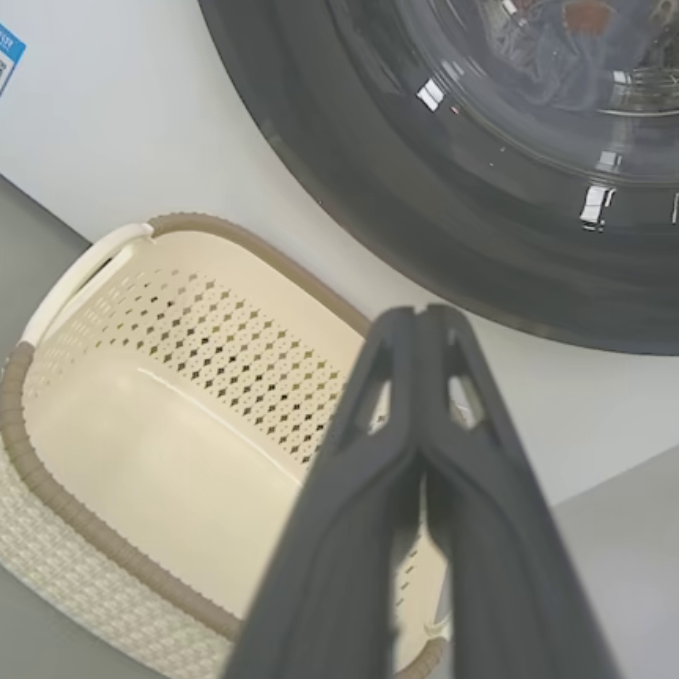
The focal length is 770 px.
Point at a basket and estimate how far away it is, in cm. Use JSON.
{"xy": [172, 377], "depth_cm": 59.3}
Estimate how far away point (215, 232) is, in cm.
52.0
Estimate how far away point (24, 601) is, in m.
0.445
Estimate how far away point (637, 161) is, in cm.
45.9
